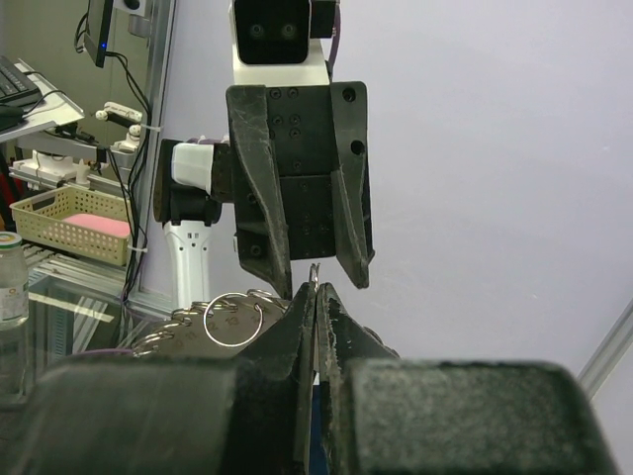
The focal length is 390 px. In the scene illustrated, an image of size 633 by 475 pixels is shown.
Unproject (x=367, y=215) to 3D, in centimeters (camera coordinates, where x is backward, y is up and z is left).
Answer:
(-19.3, 1.3, -2.4)

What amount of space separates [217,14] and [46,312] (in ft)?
2.118

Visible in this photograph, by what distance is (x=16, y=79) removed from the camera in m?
0.658

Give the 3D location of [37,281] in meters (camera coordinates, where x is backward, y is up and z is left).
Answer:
(-0.811, -0.084, 0.599)

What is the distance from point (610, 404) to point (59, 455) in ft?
3.363

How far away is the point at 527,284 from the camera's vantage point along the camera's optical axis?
785 mm

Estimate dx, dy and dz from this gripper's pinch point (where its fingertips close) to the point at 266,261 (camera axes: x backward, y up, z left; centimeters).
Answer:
(-6.3, 0.8, 2.9)

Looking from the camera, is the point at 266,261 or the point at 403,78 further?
the point at 403,78

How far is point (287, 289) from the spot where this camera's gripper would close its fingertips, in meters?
0.019

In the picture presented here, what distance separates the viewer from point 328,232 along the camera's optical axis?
23.4cm

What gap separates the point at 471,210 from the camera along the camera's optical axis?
74.6 centimetres

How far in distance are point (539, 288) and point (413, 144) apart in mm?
394

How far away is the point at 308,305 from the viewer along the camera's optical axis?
0.115m

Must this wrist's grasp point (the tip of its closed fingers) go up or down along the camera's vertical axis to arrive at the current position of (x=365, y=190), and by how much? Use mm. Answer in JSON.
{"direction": "up", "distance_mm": 45}

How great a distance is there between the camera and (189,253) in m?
0.551

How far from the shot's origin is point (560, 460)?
0.029m

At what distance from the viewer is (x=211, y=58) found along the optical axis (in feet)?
2.300

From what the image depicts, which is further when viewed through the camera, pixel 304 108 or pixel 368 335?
pixel 304 108

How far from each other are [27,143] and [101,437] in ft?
2.949

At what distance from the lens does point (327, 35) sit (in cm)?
22.2

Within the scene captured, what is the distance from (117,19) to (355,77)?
44.0cm

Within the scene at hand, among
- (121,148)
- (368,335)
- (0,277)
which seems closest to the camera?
(368,335)

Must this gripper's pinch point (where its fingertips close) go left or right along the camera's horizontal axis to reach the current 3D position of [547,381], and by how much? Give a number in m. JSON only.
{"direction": "right", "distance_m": 0.020}

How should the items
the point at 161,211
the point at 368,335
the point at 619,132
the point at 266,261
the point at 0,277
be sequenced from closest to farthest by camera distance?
the point at 368,335, the point at 266,261, the point at 161,211, the point at 0,277, the point at 619,132

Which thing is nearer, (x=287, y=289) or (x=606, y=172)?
(x=287, y=289)

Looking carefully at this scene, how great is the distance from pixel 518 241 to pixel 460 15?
1.396 ft

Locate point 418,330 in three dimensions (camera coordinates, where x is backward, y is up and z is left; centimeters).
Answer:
(-84.8, -19.3, -21.7)
